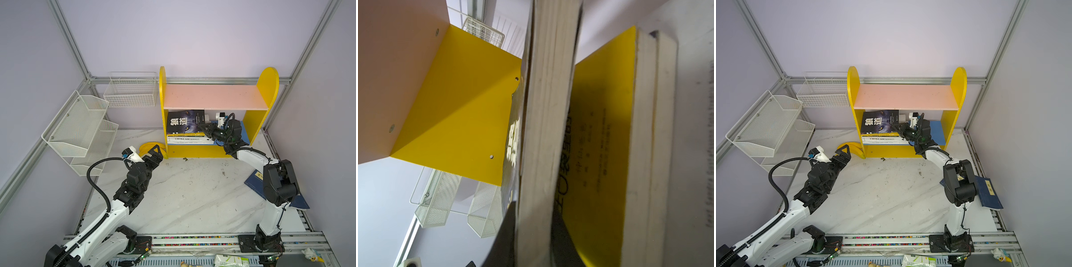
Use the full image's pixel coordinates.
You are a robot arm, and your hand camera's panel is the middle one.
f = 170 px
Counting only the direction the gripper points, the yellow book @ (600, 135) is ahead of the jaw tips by 2.8 centimeters.
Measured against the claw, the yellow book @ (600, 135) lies right.
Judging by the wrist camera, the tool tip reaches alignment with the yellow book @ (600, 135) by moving up.
